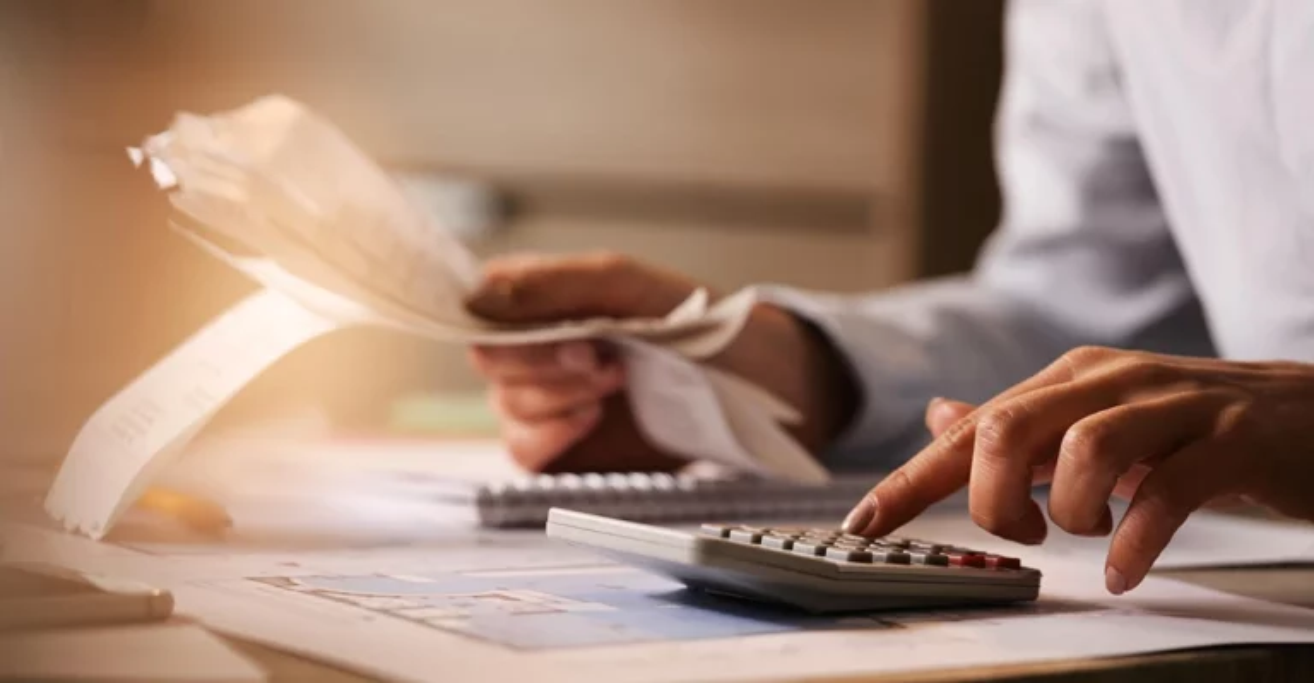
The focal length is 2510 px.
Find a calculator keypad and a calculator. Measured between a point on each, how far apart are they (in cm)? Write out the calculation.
Calculator keypad: pixel (859, 548), depth ~ 75.3 cm
Calculator: pixel (804, 564), depth ~ 72.2 cm
Offset in the image plane ~ 1.8 cm
Depth offset = 75.3 - 72.2 = 3.1 cm
Straight-line distance = sqrt(offset in the image plane**2 + depth offset**2) = sqrt(1.8**2 + 3.1**2) = 3.6 cm
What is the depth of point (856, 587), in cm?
73.1
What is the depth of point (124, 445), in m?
0.867
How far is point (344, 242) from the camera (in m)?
0.932
